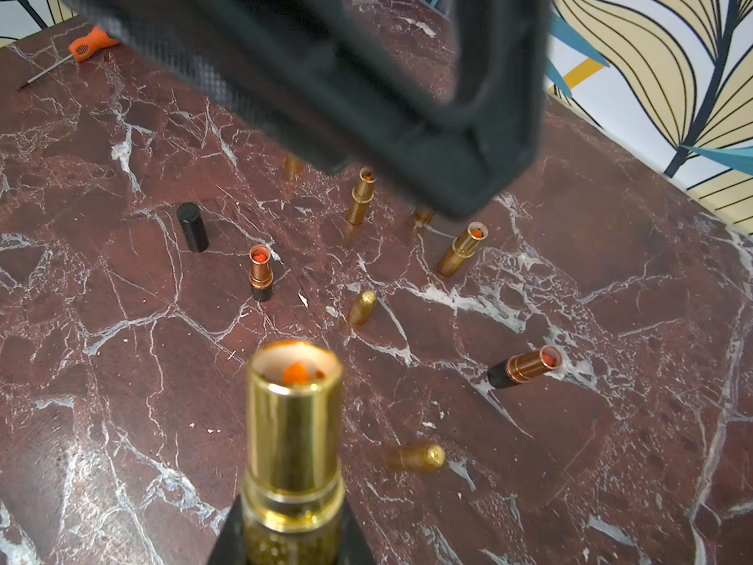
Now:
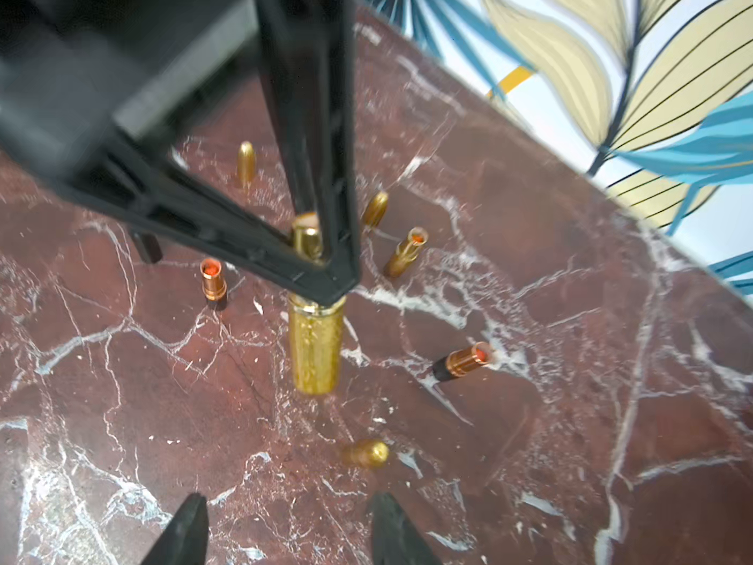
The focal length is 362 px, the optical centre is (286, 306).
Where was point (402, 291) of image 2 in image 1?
[455, 291]
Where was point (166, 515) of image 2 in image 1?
[204, 505]
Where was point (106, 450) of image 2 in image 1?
[148, 434]
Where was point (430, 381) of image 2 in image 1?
[485, 387]
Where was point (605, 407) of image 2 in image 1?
[688, 428]
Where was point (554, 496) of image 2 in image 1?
[627, 523]
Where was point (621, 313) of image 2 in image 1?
[707, 325]
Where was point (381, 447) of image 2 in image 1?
[438, 451]
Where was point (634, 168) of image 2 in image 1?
[721, 167]
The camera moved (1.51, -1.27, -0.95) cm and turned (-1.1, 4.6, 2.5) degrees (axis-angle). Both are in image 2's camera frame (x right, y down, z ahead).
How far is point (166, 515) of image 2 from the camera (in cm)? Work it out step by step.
Same point in image 1: (204, 505)
Lens distortion: small, but non-square pixels can throw off triangulation
Depth ≈ 27.5 cm
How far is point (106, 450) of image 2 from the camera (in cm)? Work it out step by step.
Same point in image 1: (148, 434)
Lens distortion: small, but non-square pixels can throw off triangulation
Depth ≈ 28.7 cm
